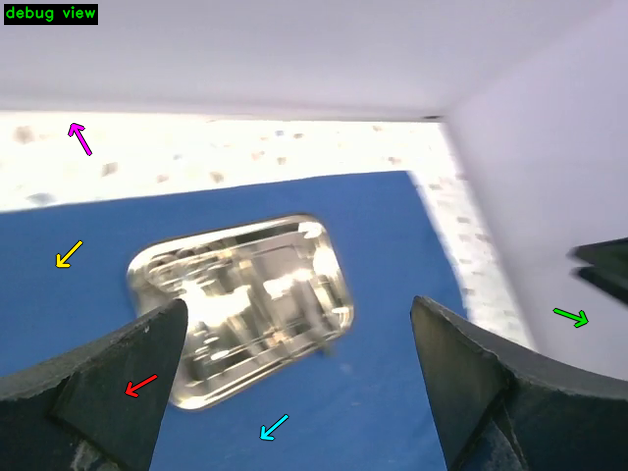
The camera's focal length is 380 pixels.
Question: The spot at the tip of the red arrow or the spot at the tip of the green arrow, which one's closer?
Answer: Of the spot at the tip of the green arrow and the spot at the tip of the red arrow, the one in front from the camera's view is the spot at the tip of the red arrow.

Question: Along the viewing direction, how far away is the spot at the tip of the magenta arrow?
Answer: The depth at the spot at the tip of the magenta arrow is 0.360m.

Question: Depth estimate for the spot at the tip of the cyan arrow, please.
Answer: Seen from the camera, the spot at the tip of the cyan arrow lies at a depth of 0.373m.

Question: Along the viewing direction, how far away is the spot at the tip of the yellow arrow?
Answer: The camera sees the spot at the tip of the yellow arrow at a depth of 0.318m.

